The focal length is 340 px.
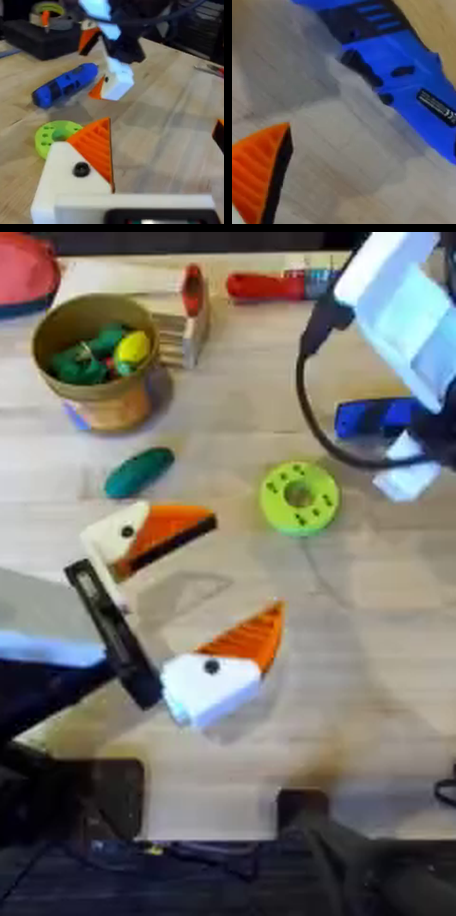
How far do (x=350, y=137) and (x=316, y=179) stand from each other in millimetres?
44

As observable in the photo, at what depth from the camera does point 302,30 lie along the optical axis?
0.244 metres

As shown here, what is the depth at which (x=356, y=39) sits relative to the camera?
224 millimetres

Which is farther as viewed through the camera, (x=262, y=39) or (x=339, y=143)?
(x=339, y=143)

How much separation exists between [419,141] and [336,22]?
0.138 metres

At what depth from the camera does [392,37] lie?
0.227 meters

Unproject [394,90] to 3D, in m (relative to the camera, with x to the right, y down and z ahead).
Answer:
(0.036, -0.015, 0.238)

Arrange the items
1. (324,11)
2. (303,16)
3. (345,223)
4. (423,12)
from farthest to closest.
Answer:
1. (345,223)
2. (423,12)
3. (303,16)
4. (324,11)

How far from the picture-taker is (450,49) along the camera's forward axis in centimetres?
28.8

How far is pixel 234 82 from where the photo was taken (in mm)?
238

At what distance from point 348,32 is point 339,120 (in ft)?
0.253

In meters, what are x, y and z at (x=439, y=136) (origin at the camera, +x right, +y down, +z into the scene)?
(0.076, 0.019, 0.262)

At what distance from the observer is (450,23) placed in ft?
0.923

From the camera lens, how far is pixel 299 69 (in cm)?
25.1

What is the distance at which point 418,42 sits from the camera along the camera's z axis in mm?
238

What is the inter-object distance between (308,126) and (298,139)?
0.042ft

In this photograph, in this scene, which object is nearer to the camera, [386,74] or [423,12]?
[386,74]

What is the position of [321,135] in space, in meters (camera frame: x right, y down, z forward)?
(-0.018, 0.019, 0.270)

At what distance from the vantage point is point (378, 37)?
225 mm

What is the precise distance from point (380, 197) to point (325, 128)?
88mm

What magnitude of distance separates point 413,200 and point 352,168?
0.249 feet

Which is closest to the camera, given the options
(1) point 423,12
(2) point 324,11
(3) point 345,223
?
(2) point 324,11

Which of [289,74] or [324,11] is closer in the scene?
[324,11]
